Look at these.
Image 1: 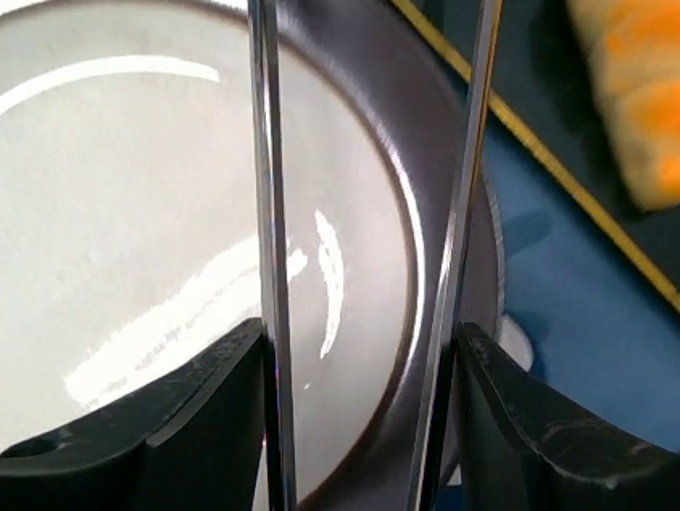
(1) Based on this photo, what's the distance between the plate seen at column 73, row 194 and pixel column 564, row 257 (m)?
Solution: 0.158
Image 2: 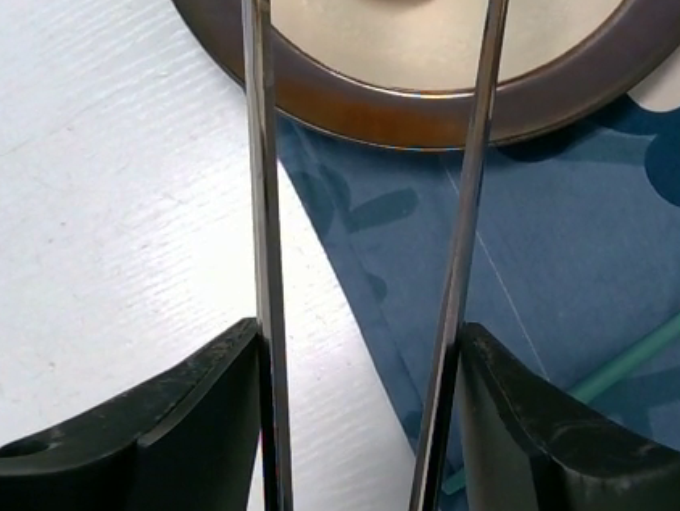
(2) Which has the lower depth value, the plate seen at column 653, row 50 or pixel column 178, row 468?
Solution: pixel column 178, row 468
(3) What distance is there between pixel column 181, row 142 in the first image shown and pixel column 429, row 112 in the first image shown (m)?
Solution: 0.078
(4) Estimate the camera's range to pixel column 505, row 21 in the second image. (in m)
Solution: 0.238
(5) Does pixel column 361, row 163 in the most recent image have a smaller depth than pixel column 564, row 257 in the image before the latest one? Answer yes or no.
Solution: no
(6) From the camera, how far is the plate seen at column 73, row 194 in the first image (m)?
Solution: 0.199
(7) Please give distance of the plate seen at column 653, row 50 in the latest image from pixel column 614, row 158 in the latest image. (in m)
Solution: 0.041
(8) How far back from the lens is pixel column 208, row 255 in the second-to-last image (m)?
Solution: 0.198
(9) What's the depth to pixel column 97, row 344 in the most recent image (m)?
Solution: 0.266
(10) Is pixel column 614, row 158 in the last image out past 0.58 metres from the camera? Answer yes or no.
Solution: no
